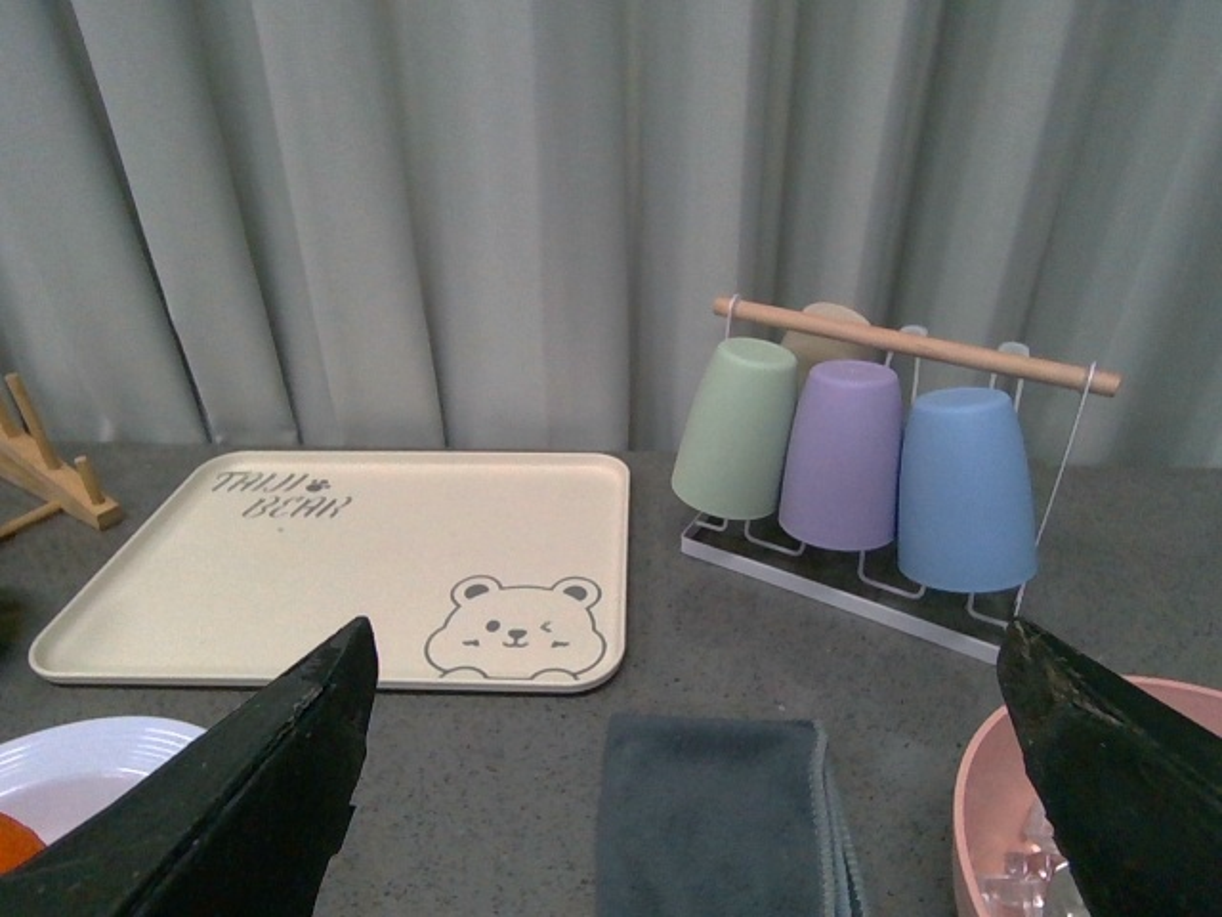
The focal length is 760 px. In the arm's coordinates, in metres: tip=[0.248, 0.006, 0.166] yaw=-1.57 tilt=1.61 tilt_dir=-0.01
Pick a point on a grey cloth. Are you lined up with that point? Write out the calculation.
Grey cloth: at (718, 810)
Spot straight below the gripper: below the picture
Error right in the picture: about 0.038 m
Error up in the picture: about 0.174 m
Picture right, in the arm's axes = (cos(yaw), sin(yaw)) = (cos(-1.57), sin(-1.57)) = (0.001, -1.000)
Picture up, in the arm's axes = (-sin(yaw), cos(yaw)) = (1.000, 0.001)
Move = error right * picture right + error up * picture up = 0.038 * (0.001, -1.000) + 0.174 * (1.000, 0.001) = (0.174, -0.038) m
New position = tip + move = (0.248, 0.006) + (0.174, -0.038) = (0.422, -0.032) m
Length of the move = sqrt(0.174^2 + (-0.038)^2) = 0.178 m
Lined up (within 0.02 m)? 0.178 >= 0.02, so no
